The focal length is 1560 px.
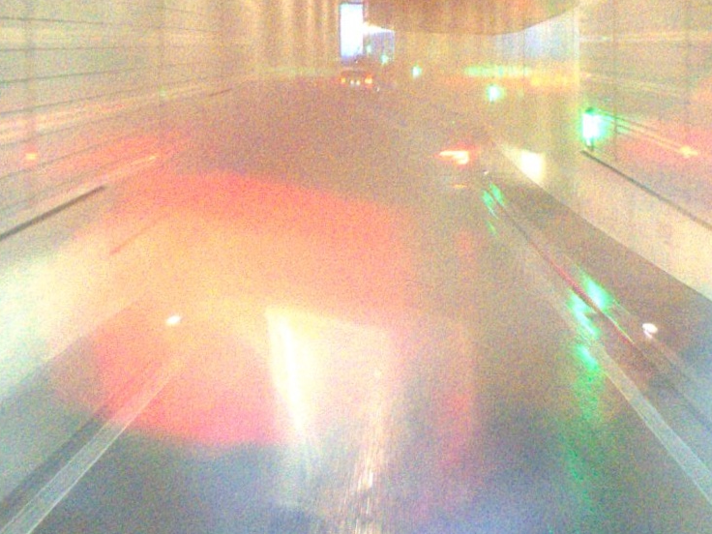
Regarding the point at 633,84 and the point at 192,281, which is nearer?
the point at 192,281

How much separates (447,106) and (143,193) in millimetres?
10471

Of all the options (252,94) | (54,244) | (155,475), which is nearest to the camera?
(155,475)

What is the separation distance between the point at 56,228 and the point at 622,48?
410 inches

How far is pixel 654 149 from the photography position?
54.1 ft

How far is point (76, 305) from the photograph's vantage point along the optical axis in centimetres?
1042

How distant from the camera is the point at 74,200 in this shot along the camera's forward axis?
34.1 ft

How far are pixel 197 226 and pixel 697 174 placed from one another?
5.39 meters

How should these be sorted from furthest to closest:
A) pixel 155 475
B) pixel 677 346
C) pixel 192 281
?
pixel 192 281
pixel 677 346
pixel 155 475

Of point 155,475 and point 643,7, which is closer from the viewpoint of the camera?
point 155,475

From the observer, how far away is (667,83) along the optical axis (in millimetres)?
15664

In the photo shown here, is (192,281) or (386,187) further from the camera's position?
(386,187)

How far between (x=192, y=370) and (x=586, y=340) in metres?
3.05

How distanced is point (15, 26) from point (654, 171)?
9237 mm

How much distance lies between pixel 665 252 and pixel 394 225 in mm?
7434

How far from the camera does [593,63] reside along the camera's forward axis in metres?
21.7

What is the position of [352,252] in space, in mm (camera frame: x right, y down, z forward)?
(-40, -197, 22962)

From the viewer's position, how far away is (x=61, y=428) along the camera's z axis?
805 centimetres

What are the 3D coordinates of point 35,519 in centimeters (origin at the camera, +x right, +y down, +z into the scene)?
(-127, 95, 641)

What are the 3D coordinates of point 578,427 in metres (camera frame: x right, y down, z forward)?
(1.18, 0.81, 8.32)

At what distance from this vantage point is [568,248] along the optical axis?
61.2ft

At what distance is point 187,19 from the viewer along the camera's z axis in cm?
1578

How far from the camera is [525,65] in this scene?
33.9 meters
